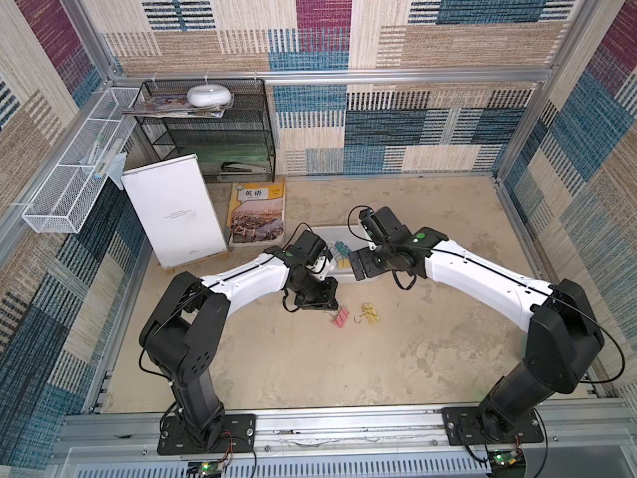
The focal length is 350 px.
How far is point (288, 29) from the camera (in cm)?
87.0
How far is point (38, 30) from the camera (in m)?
0.720
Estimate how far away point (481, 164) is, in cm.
124.6
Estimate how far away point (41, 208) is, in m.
0.675
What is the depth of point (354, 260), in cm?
79.3
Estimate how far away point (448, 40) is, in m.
0.906
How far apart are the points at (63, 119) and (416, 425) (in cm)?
103.7
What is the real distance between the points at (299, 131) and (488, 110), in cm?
58.7
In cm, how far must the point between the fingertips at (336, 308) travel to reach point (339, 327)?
5.0
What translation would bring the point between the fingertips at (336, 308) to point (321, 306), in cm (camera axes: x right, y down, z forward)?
-3.6, -2.6, -7.3
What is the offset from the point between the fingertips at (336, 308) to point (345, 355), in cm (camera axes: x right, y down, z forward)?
2.1, 11.1, -1.2
